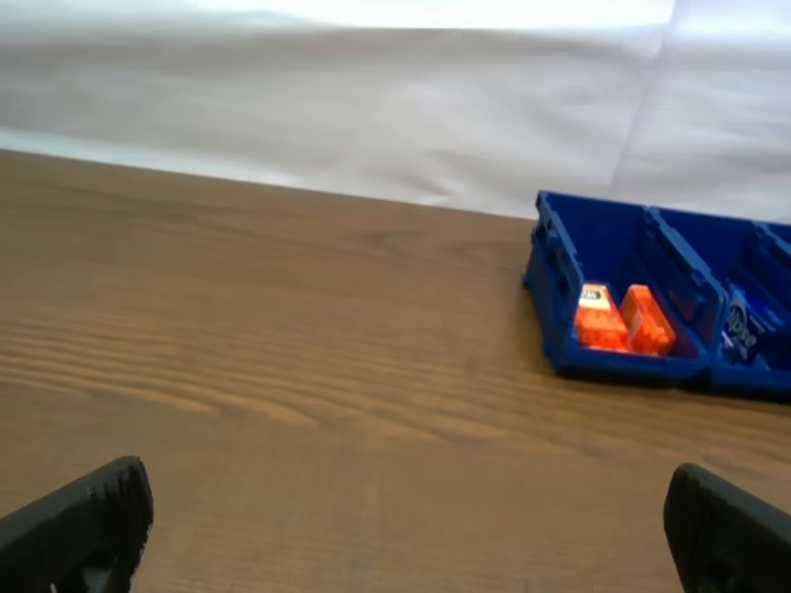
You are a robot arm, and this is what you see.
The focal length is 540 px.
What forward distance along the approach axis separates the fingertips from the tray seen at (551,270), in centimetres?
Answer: 30.3 centimetres
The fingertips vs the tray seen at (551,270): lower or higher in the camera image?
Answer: Lower
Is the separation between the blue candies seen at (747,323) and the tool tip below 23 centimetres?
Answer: No
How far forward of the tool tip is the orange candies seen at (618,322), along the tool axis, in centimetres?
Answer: 28.4 centimetres
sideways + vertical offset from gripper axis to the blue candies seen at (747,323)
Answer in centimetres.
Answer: 25.4 centimetres right, then 12.9 centimetres down
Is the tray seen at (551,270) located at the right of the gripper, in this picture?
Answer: Yes
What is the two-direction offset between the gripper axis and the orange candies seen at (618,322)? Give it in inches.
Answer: 5.7 inches right, then 4.7 inches down
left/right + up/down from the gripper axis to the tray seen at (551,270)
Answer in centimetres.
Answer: 9.6 centimetres right, then 8.7 centimetres down
